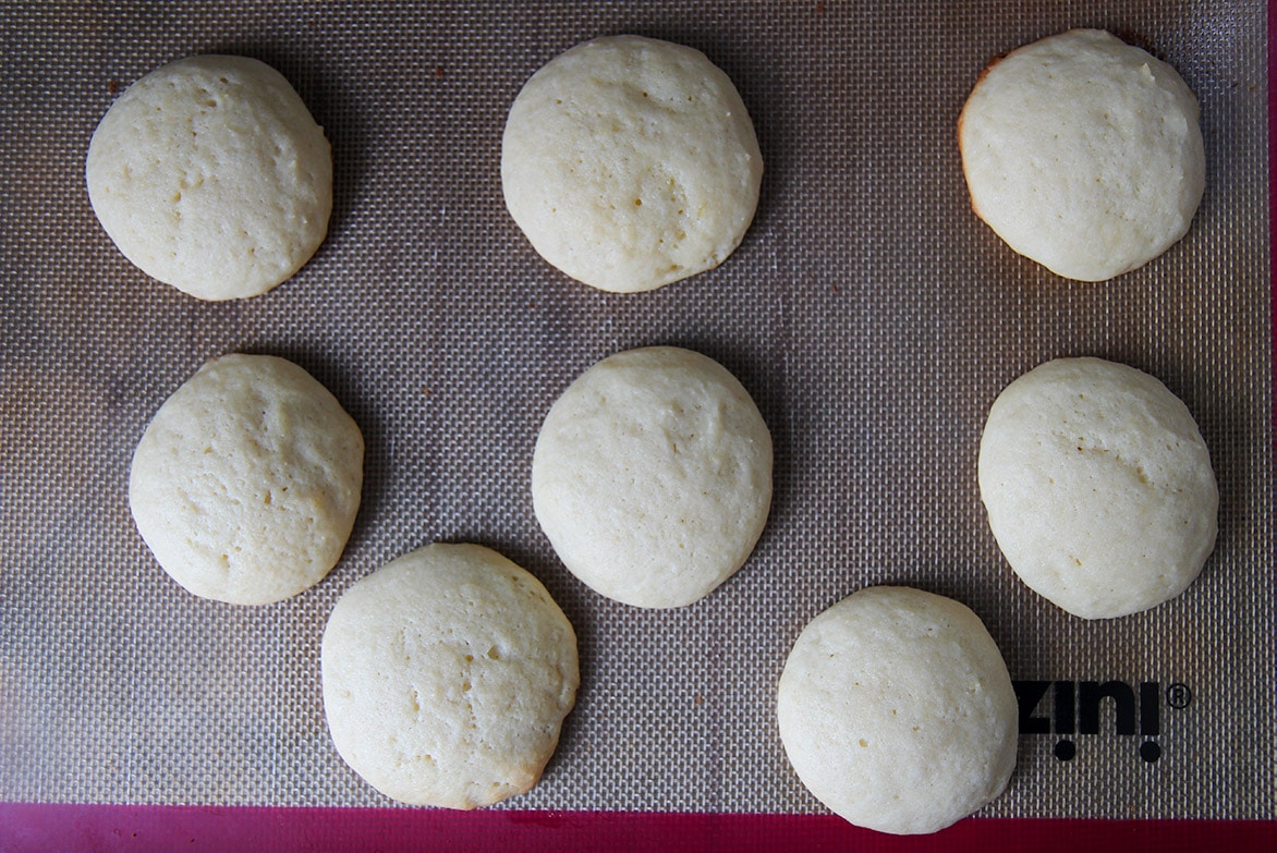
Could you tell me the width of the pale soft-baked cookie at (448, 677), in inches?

3 inches.

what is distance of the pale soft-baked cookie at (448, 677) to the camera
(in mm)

273 millimetres.

